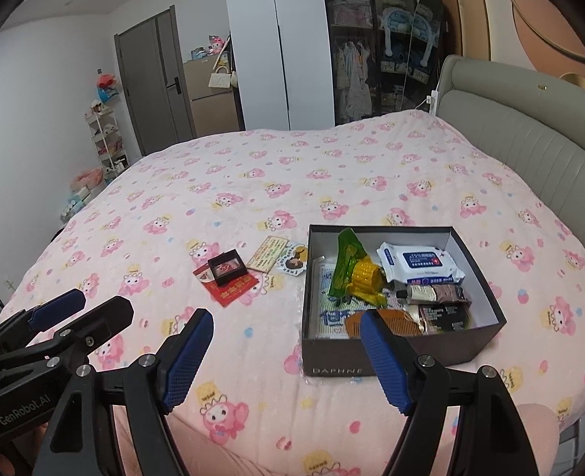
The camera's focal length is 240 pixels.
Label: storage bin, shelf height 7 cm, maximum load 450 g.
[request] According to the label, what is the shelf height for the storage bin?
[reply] 7 cm
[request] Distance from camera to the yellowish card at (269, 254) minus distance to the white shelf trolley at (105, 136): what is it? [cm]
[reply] -126.5 centimetres.
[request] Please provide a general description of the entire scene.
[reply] The photo shows a bedroom with a large bed covered in a pale pink sheet printed with cartoon characters. An open dark box of assorted packages rests on the bed, with a few small flat items lying to its left. Wardrobes, a door and a narrow shelf unit are visible in the background.
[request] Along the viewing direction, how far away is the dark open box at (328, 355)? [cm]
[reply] 27.3 centimetres.
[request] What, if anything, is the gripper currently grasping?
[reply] Nothing; it is empty.
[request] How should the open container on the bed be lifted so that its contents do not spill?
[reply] It should be held from opposite sides and kept level while being lifted.
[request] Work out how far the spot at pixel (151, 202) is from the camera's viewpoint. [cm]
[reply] 75.4 centimetres.
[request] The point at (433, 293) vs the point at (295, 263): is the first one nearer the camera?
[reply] Yep.
